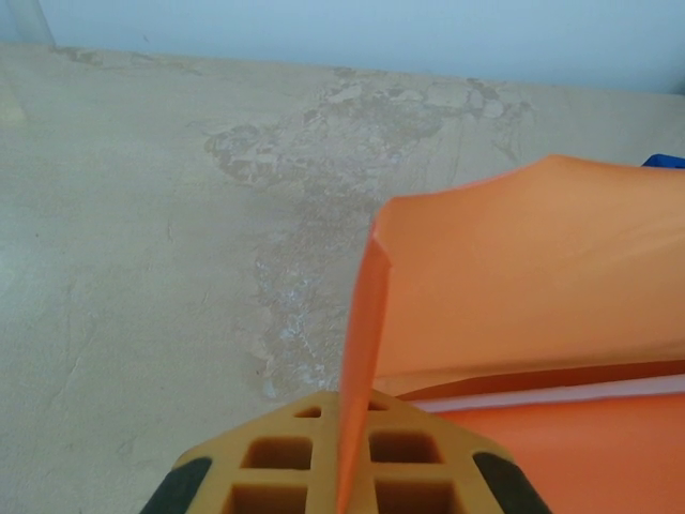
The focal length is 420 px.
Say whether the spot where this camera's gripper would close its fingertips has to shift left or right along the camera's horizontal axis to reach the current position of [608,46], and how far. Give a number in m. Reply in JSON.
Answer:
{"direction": "right", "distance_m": 0.384}

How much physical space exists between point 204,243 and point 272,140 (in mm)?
133

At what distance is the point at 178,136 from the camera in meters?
0.376

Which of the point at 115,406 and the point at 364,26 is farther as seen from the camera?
the point at 364,26

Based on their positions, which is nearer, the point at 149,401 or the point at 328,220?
the point at 149,401

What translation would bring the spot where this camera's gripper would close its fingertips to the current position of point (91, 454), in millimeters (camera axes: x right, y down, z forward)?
(-134, 74, 129)

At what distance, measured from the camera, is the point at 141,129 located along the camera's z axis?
0.374 m

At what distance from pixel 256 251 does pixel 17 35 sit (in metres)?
0.415

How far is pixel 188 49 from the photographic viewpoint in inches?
19.83

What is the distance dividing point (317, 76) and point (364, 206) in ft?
0.645

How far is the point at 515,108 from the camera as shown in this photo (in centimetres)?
50.3

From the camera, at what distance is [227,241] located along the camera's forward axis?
31.9cm

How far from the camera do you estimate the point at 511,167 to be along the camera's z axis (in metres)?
0.433

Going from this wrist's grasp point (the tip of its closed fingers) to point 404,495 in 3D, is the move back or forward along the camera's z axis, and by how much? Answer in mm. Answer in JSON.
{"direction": "back", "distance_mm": 35}

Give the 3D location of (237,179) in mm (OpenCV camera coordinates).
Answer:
(-87, -64, 358)

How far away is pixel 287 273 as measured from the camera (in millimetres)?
311

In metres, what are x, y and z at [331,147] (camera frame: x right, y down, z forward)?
(-0.007, -0.103, 0.403)

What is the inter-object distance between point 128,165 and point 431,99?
33.2cm

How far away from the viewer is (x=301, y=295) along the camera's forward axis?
0.303m

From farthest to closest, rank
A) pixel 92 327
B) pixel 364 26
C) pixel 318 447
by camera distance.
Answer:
pixel 364 26, pixel 92 327, pixel 318 447

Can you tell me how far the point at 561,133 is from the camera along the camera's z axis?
48.9cm

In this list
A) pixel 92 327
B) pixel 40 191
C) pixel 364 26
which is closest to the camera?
pixel 92 327

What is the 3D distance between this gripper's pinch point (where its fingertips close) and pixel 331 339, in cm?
19.4

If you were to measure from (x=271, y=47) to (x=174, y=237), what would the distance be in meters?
0.320

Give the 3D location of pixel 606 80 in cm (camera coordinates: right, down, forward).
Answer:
(41.2, -26.6, 63.3)

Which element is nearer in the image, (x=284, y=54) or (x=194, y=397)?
(x=194, y=397)

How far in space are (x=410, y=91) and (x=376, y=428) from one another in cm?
47.4
